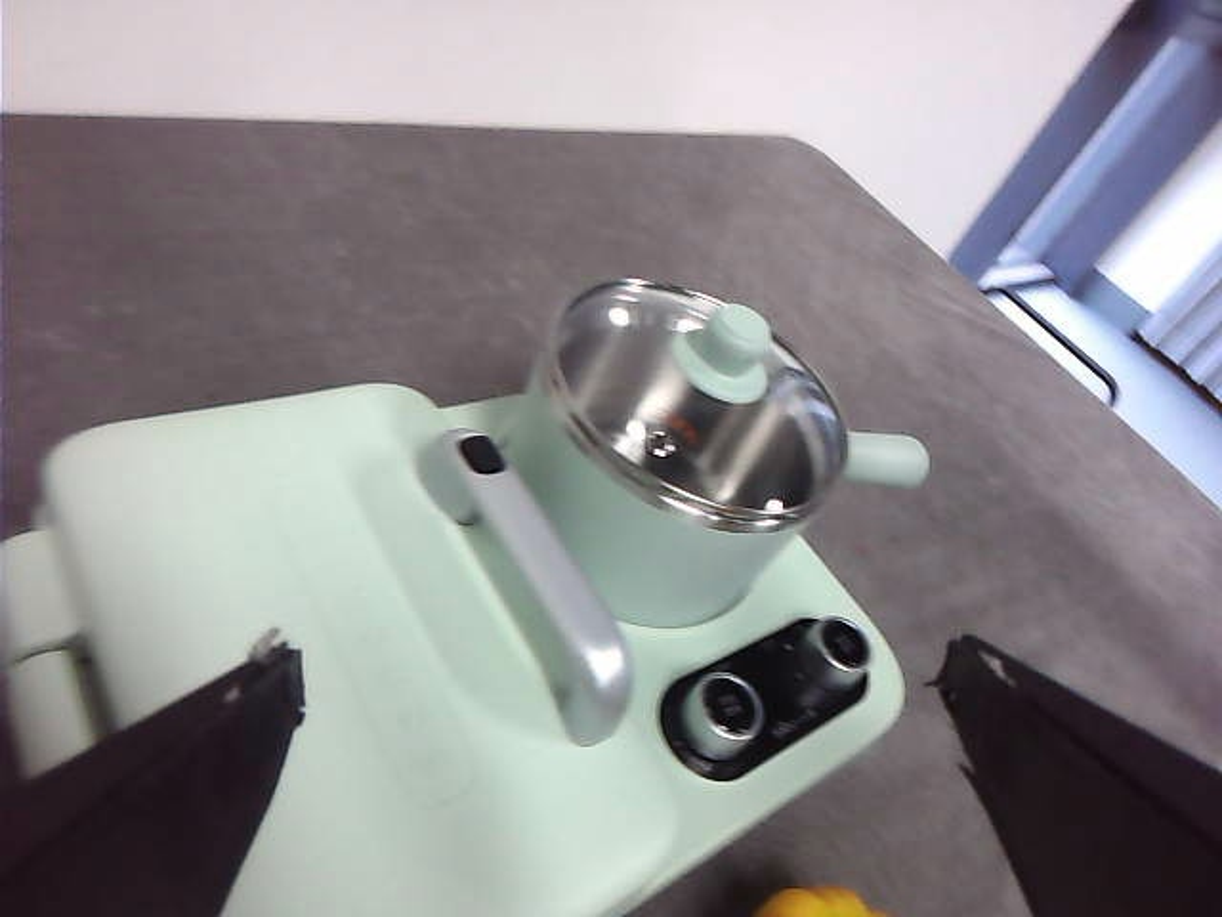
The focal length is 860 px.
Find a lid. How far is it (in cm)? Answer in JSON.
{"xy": [673, 383], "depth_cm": 40.3}
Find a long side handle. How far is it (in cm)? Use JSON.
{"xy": [575, 639], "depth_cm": 32.0}
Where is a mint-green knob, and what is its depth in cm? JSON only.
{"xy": [718, 354], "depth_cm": 39.0}
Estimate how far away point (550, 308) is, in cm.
66.6
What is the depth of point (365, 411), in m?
0.404
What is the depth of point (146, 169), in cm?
60.1
